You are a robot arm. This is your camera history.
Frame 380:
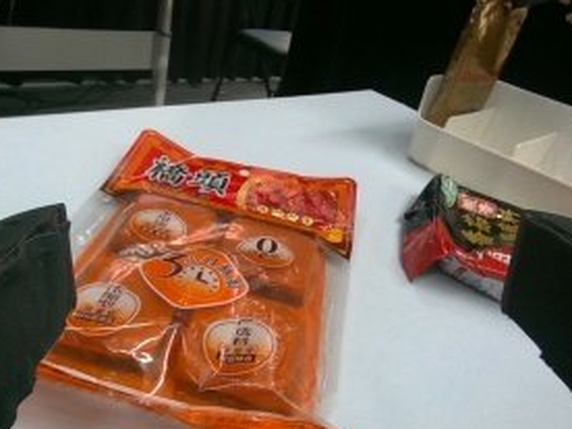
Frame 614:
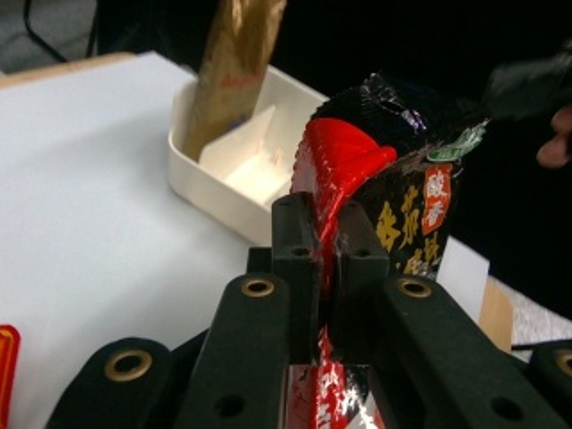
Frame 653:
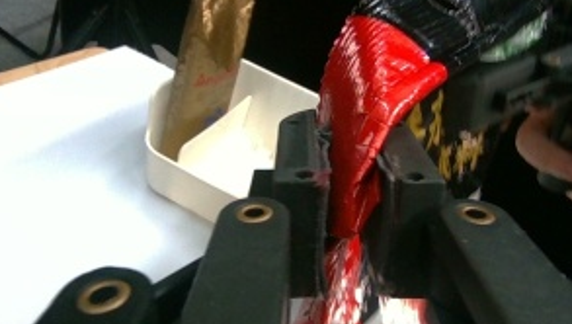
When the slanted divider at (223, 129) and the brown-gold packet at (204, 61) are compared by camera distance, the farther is the slanted divider.
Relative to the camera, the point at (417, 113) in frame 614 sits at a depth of 0.121 m.
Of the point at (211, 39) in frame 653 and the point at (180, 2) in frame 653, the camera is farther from the point at (180, 2) in frame 653.
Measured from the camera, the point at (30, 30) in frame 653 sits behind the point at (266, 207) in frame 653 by 1.629 m.
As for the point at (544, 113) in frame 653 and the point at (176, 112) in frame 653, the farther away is the point at (176, 112) in frame 653.
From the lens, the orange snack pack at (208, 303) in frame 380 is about 0.224 m away.
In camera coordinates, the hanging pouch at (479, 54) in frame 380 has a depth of 0.496 m.
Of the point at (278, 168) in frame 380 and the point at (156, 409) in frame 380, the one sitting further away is the point at (278, 168) in frame 380.
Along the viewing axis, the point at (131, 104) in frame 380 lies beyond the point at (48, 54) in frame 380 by 0.487 m.
